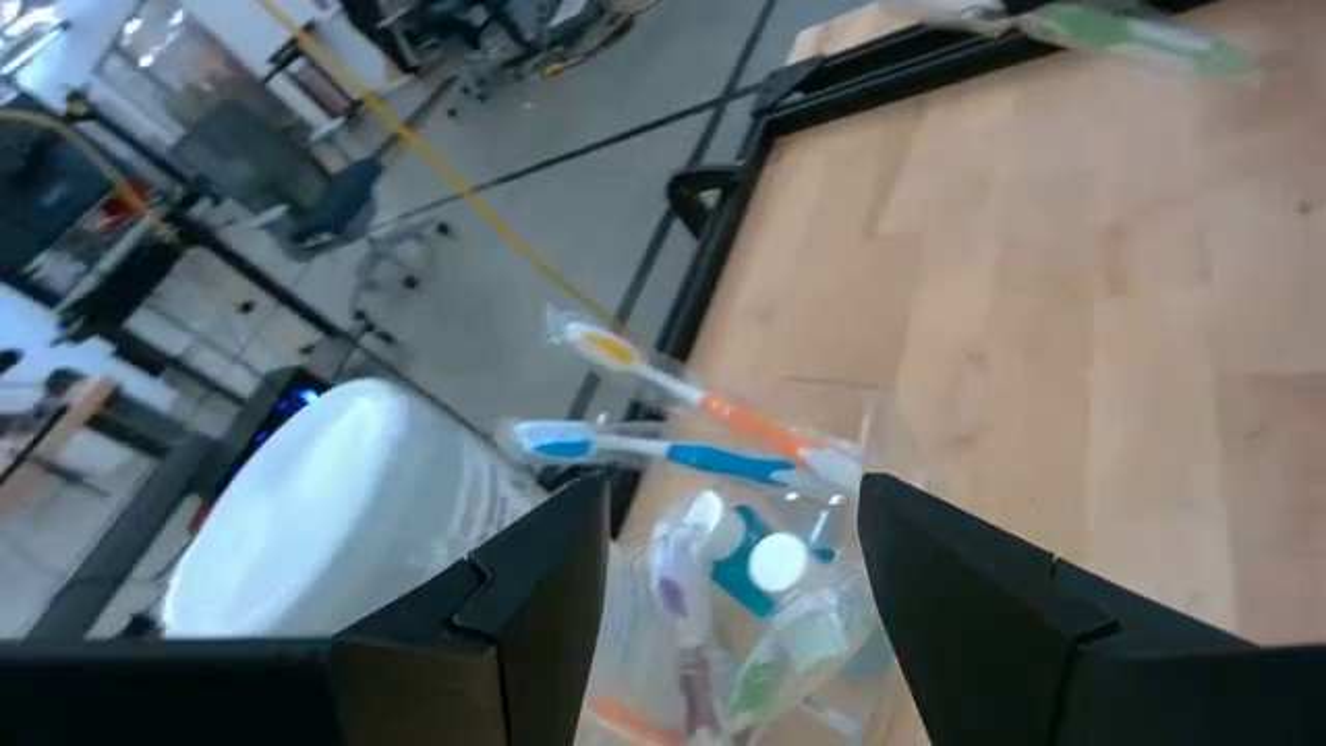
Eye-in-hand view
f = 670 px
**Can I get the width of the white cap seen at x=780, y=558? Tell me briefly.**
Looks like 0.9 inches.

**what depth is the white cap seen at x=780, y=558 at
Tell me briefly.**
Somewhere near 9.5 inches.

